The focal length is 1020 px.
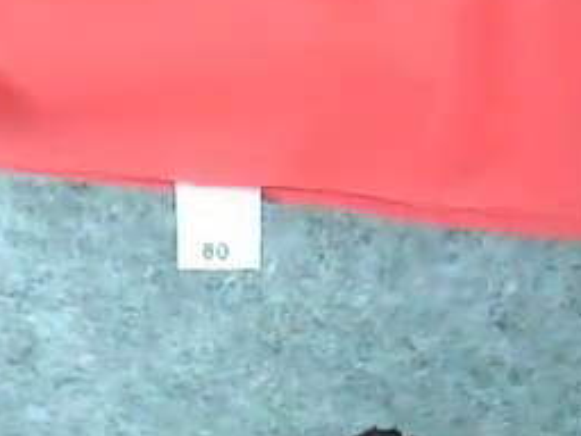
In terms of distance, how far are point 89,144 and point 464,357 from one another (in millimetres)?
82

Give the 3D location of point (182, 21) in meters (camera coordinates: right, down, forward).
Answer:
(-0.018, -0.034, 0.186)

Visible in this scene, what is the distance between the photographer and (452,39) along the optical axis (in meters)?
0.18

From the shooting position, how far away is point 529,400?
8.07 inches

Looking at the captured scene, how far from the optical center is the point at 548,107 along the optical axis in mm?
175

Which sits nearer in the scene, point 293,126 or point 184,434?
point 293,126

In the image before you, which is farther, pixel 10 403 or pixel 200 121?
pixel 10 403

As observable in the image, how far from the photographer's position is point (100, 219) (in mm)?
209

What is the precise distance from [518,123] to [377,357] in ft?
0.19

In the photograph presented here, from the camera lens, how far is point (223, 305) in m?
0.21

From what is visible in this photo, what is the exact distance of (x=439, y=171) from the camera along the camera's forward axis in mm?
185

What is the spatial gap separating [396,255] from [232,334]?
0.04 m

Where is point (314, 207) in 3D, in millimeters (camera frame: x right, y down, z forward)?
(4, -2, 197)

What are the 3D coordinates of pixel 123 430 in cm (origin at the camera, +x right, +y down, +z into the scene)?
(-3.6, 4.7, 23.1)

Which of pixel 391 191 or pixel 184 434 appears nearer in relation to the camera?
pixel 391 191

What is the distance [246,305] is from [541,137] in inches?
2.76

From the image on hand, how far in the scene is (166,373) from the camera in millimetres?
222

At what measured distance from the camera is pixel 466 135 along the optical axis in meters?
0.18

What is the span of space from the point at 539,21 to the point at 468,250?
46 mm

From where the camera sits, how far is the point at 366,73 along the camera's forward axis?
183 millimetres

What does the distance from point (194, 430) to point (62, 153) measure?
0.07 meters
